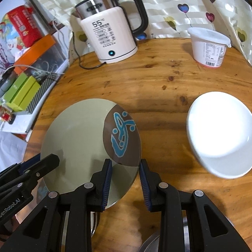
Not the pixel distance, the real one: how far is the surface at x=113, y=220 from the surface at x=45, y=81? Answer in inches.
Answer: about 22.4 in
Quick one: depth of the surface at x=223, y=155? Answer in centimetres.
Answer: about 12.7 cm
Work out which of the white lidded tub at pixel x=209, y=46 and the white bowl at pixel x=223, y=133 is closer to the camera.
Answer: the white bowl
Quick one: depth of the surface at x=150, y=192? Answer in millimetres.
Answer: about 71 mm
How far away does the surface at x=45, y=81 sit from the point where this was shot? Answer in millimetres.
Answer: about 426 mm
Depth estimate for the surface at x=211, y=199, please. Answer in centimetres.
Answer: about 11.1 cm
